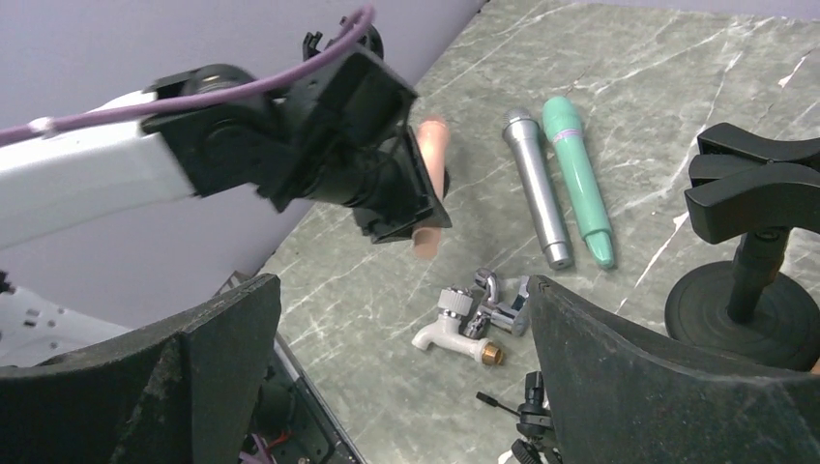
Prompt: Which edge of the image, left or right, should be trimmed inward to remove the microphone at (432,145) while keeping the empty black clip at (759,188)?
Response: left

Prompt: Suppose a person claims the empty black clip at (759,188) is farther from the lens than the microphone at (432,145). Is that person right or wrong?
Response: wrong

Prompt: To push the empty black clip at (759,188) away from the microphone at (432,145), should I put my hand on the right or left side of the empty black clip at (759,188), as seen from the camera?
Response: left

